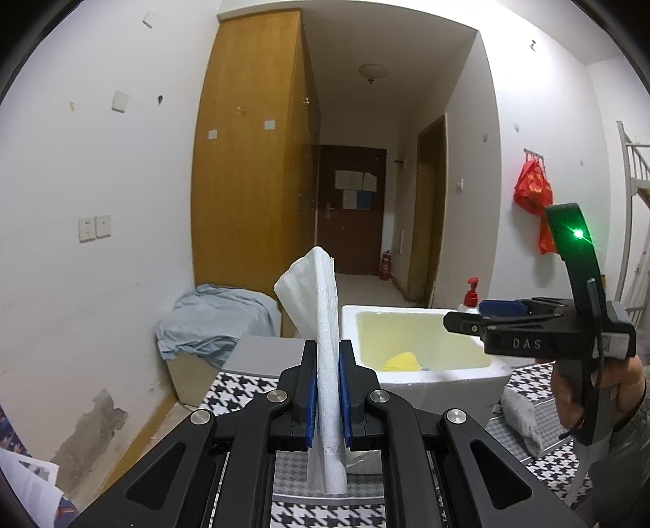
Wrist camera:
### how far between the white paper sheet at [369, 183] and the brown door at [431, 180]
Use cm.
around 127.7 cm

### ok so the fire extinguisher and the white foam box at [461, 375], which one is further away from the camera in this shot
the fire extinguisher

